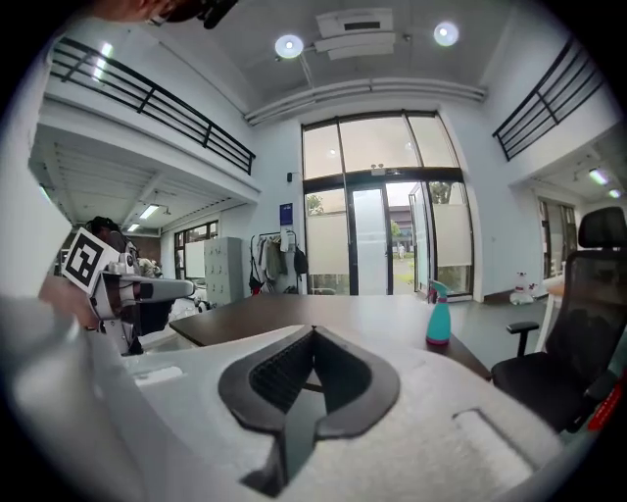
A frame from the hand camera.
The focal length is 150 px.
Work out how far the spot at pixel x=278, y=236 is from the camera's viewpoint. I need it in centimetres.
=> 268.4cm
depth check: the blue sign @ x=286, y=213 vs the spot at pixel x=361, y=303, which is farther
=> the blue sign @ x=286, y=213
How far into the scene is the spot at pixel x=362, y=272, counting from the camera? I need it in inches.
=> 109.6in
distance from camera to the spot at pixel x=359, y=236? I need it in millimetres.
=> 2795mm
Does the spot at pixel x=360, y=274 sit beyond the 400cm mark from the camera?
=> nope
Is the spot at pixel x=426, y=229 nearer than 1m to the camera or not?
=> nope
